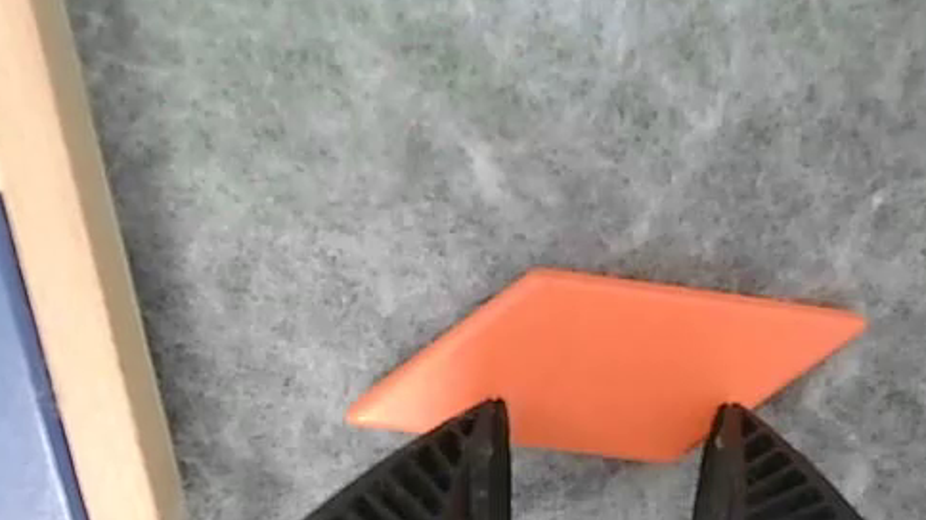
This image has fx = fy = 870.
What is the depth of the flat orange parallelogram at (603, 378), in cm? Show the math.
Real size ≈ 2.7 cm
Opposite edges: (594, 454), (616, 277)
Size in the image = √((616 − 594)² + (454 − 277)²) = 178 px
Distance from the camera = focal length × real size ÷ size in the image = 870 × 2.7 ÷ 178 = 13.2 cm
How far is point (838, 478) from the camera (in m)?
0.136
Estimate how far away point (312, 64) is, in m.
0.123
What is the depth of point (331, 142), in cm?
12.6
